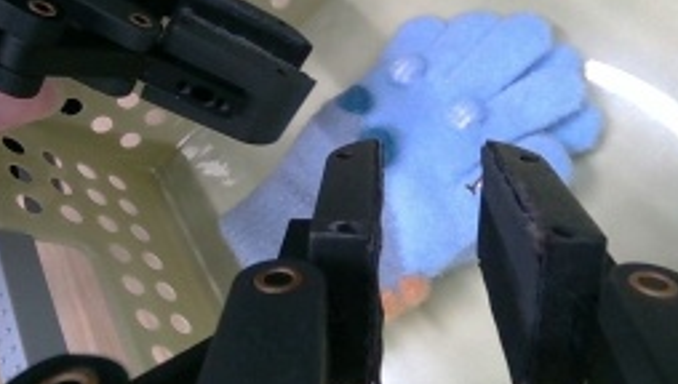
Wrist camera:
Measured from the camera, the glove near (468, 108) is 7.5 inches away.
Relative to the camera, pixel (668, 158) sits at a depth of 7.0 inches.
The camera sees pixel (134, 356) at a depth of 7.3 inches.
